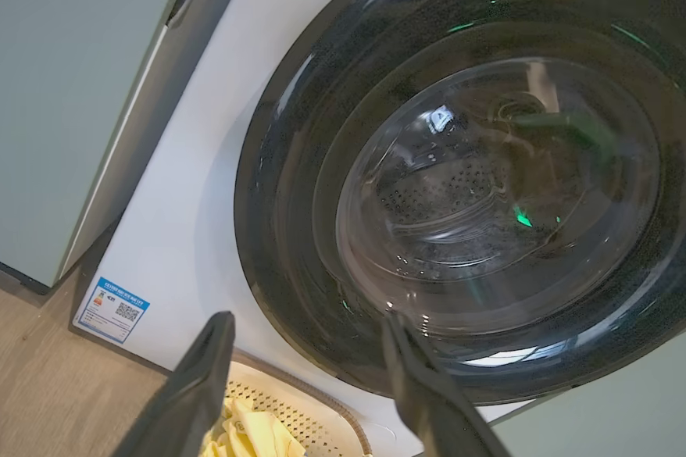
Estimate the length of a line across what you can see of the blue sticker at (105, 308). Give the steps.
Real span ≈ 6.6 cm
Opposite edges: (89, 300), (135, 324)
Apparent span = √((135 − 89)² + (324 − 300)²) = 52 px
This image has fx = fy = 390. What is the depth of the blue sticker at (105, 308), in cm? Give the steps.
Depth = focal length × real span / apparent span = 390 × 6.6 / 52 = 49.5 cm
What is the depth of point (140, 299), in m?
0.487
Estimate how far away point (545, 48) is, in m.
0.285
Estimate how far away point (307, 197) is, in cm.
36.0
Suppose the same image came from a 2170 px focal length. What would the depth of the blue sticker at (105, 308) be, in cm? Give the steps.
Depth = focal length × real span / apparent span = 2170 × 6.6 / 52 = 275.4 cm
